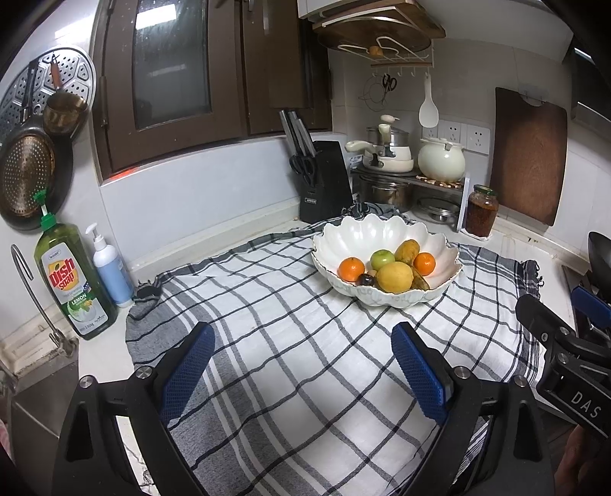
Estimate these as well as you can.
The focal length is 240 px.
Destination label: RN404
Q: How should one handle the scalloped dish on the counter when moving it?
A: It should be lifted level with a secure hold on its rim or base, so that nothing rolls out and the dish is not chipped.
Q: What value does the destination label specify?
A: The value is RN404.
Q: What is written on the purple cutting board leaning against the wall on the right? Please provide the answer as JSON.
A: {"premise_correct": false, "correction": "The board leaning against the wall on the right is dark brown, not purple.", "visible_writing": null}
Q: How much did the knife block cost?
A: The price of the knife block cannot be determined from the photograph.
Q: Can you measure the checked cloth @ column 290, row 362 to the white pump bottle @ column 111, row 267?
A: About 38.1 centimeters
